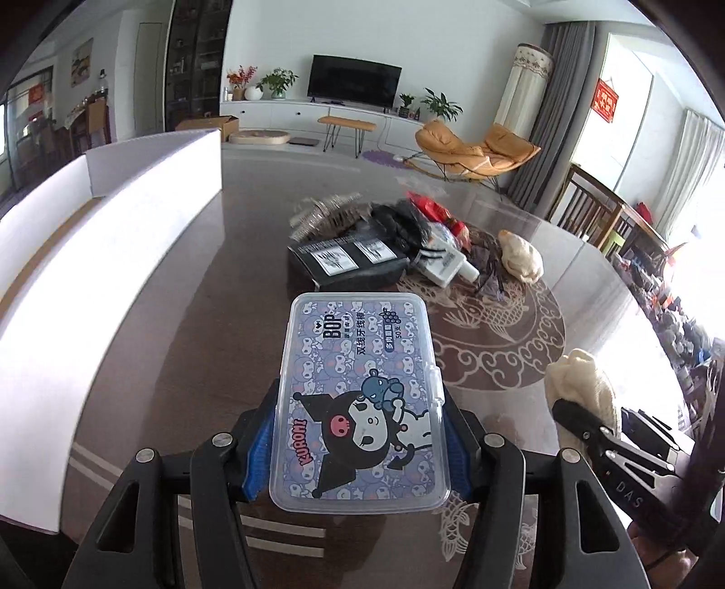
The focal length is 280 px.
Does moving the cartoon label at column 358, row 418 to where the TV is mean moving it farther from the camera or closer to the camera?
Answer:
farther
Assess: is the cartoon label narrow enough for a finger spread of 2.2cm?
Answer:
No
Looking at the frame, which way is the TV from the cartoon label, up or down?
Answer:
up
